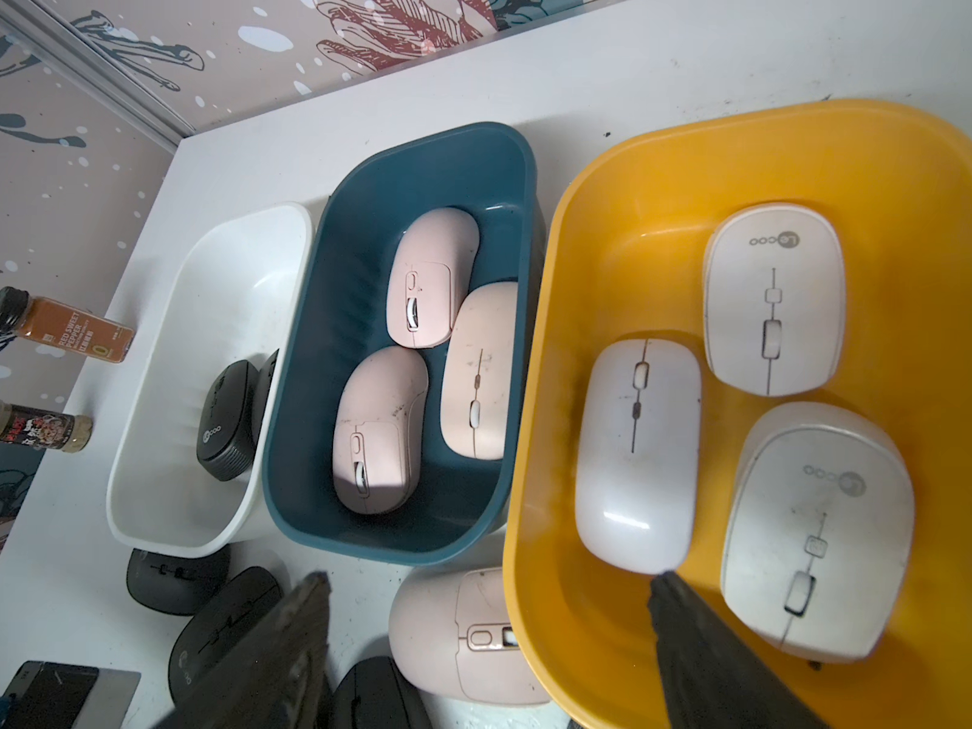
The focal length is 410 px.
Prompt: Does the blue bin located at (x=391, y=189) appear to the left or to the right of the yellow bin located at (x=857, y=144) in the frame?
Response: left

Prompt: Can you tell whether the yellow bin located at (x=857, y=144) is farther from the camera or closer to it than the blue bin located at (x=391, y=189)?
Response: closer

